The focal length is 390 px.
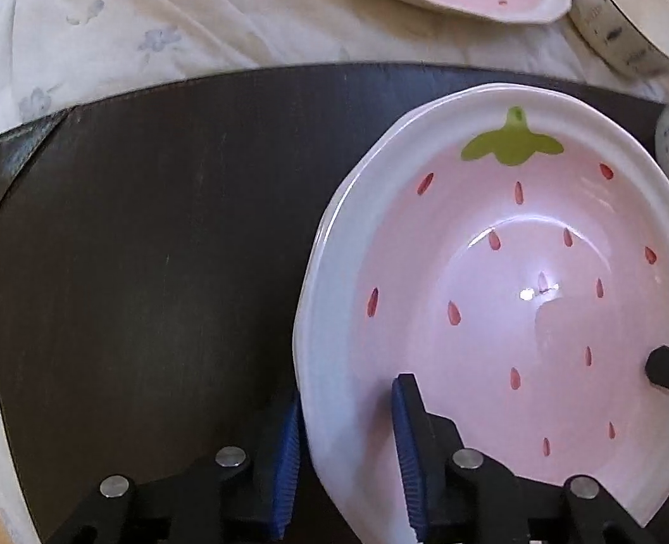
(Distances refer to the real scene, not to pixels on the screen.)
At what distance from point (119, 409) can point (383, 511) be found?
10.3 cm

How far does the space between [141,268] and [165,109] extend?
0.229 ft

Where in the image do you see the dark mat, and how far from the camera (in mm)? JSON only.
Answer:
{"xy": [143, 259], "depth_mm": 137}

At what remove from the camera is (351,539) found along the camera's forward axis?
13.0 cm

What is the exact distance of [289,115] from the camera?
6.06 inches

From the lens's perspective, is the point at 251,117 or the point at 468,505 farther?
the point at 251,117

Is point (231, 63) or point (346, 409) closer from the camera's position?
point (346, 409)

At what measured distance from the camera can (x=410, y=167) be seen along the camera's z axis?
0.387 feet

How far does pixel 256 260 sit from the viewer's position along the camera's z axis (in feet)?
0.468

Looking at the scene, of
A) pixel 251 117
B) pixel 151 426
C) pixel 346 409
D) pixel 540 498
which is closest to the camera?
pixel 540 498

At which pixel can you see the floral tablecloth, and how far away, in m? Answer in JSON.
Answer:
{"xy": [124, 6], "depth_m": 0.151}

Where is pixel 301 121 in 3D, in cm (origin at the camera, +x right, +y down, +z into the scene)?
(-1.4, -6.3, 15.4)

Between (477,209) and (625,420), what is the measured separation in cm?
12.8

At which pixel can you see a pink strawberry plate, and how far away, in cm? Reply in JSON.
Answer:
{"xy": [510, 316], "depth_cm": 14.4}

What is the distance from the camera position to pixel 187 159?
14.5 centimetres

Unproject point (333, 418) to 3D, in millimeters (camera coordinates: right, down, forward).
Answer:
(-1, 40, 102)

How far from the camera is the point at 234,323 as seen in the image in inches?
5.44

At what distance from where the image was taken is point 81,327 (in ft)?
0.424

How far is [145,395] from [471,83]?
0.202 meters

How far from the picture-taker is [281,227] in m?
0.146
